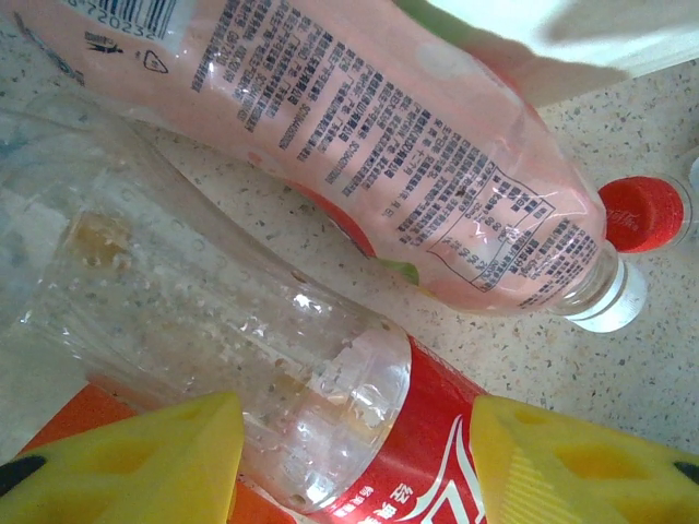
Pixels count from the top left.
In camera coordinates, pixel (21,57) has a depth of 13.0 cm.
From the lens, pixel (111,403) is about 11.1 cm away.
Pixel (504,323) has a depth from the camera of 18.9 cm.
The distance between the lens and pixel (309,86) is 9.8 cm.
Of pixel (688,341) and pixel (476,32), the more distant from the viewpoint is pixel (688,341).
